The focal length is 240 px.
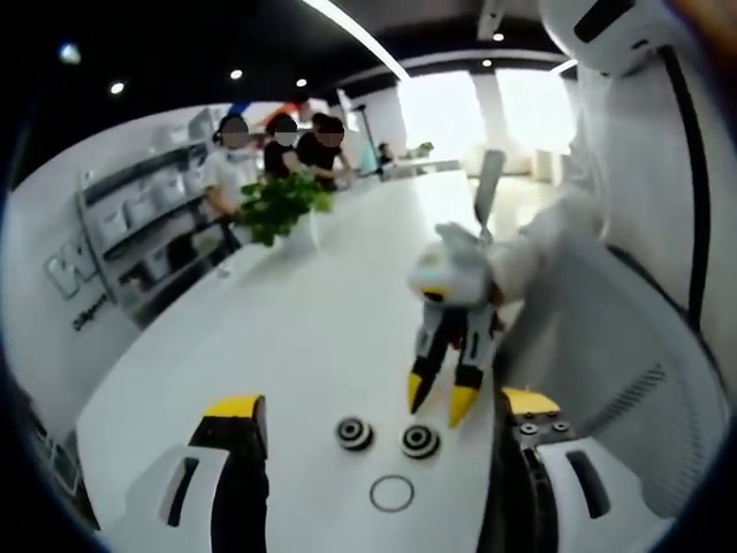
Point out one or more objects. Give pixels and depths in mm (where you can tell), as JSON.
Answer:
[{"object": "potted plant", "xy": [280, 205], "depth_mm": 719}, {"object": "ring", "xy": [393, 493]}]

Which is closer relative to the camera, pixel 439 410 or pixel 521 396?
pixel 521 396

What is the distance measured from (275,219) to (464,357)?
0.717 m

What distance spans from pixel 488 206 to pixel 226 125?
1.650 meters

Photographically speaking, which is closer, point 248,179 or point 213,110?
point 248,179

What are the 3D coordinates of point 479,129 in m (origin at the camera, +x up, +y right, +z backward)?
(3.008, 2.061, -3.860)

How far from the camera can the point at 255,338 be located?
47.0cm

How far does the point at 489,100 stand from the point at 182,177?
5176 millimetres

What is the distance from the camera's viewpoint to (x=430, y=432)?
21.6cm

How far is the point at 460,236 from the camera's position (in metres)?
0.204

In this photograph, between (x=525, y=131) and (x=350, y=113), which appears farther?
(x=525, y=131)

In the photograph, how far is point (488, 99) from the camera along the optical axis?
346.8cm

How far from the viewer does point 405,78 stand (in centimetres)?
370.5

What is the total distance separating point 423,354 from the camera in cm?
26.4

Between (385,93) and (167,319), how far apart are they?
535.8cm

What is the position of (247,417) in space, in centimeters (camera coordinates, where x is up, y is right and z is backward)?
(-5.5, -5.2, -7.8)

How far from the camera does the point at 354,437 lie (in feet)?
0.754

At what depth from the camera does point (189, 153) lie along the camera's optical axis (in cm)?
173.3
